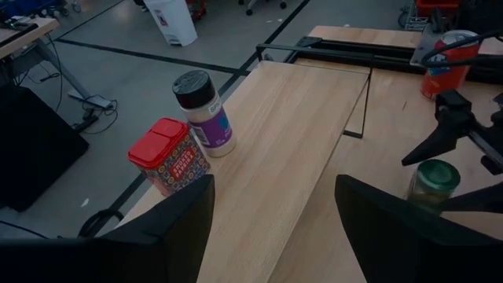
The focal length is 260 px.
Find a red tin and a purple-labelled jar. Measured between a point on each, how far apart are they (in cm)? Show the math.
Red tin: pixel (169, 157), depth ≈ 27.4 cm
Purple-labelled jar: pixel (206, 114), depth ≈ 29.5 cm
Offset in the image plane ≈ 6.1 cm
Depth offset = 29.5 - 27.4 = 2.1 cm
Total distance = sqrt(offset in the image plane^2 + depth offset^2) = sqrt(6.1^2 + 2.1^2) = 6.5 cm
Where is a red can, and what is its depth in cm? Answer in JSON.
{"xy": [446, 79], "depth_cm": 47.6}
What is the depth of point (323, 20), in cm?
255.3
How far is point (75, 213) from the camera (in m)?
1.590
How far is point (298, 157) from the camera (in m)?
0.325
